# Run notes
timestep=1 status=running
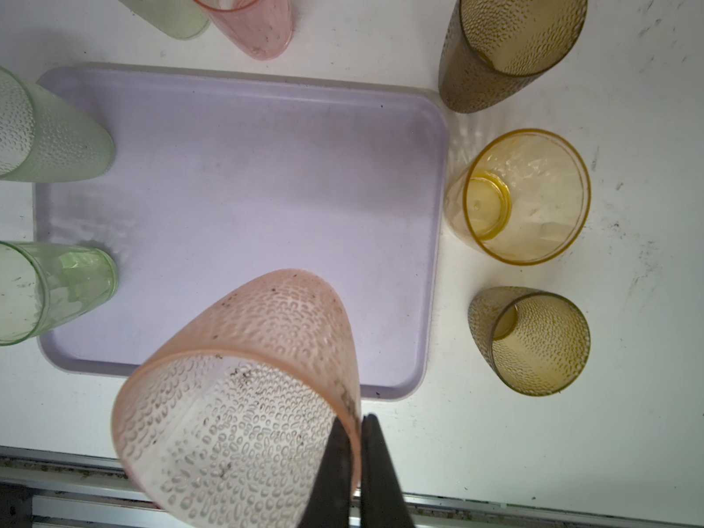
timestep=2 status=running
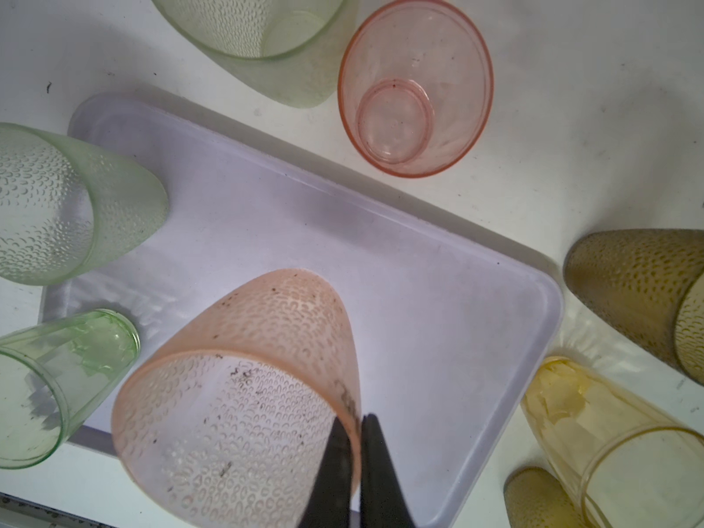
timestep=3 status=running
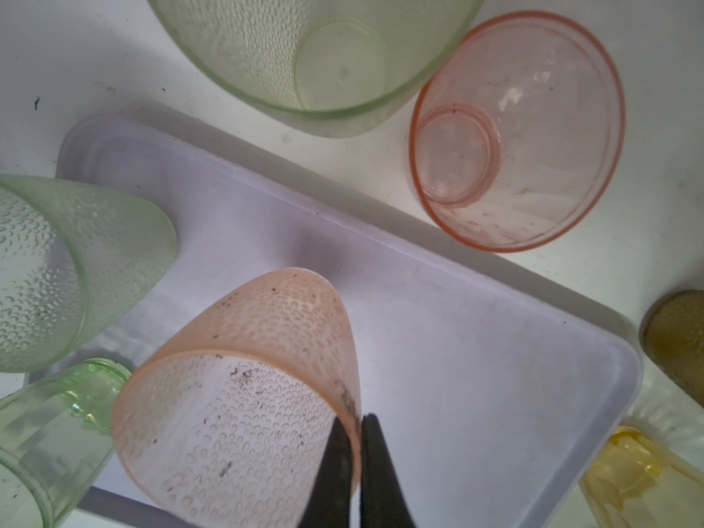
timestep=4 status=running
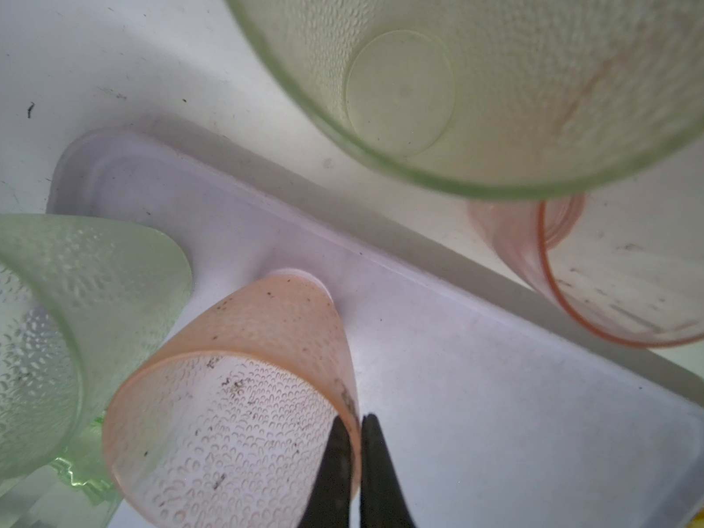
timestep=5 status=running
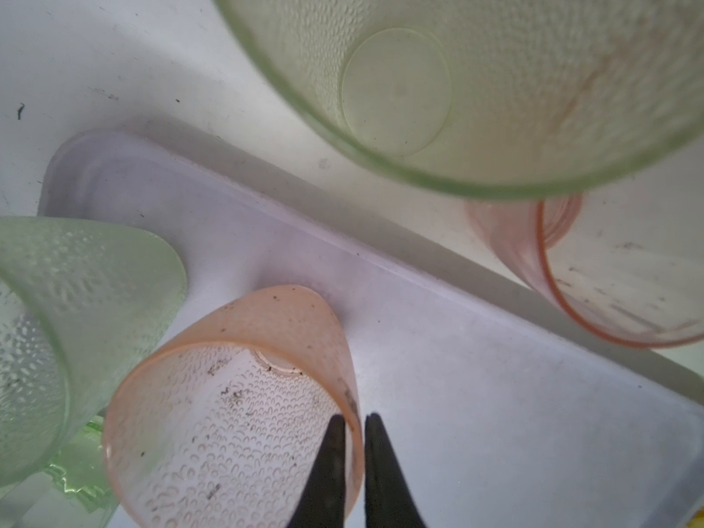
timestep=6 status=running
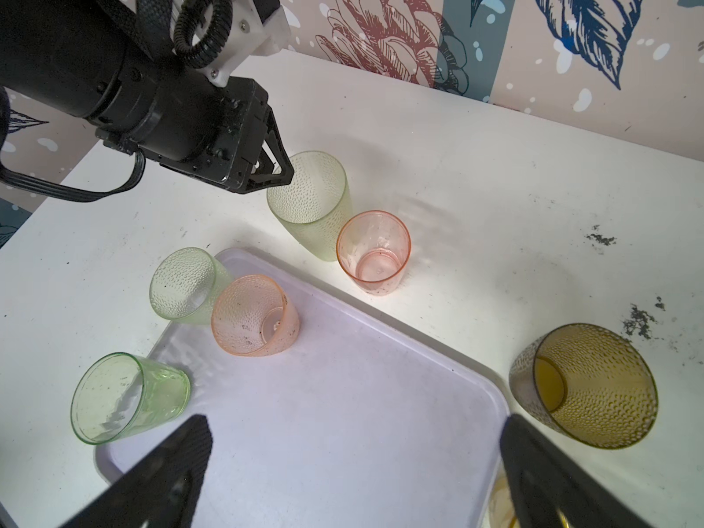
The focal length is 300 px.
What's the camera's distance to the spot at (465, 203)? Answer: 37.3 cm
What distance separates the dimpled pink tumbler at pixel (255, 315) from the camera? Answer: 34.9 cm
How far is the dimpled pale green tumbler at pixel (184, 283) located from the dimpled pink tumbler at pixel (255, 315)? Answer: 9.1 cm
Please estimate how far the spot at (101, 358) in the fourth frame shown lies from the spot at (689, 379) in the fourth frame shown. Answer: 27.9 cm
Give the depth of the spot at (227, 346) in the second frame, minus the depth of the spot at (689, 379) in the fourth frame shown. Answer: -8.8 cm
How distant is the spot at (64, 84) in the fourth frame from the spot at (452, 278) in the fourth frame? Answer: 20.4 cm
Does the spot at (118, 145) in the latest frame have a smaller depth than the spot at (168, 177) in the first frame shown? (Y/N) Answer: Y
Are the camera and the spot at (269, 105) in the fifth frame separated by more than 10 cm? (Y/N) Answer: Y
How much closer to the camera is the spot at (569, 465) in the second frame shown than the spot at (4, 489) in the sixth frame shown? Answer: 16.1 cm
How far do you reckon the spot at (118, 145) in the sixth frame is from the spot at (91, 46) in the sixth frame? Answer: 4.7 cm
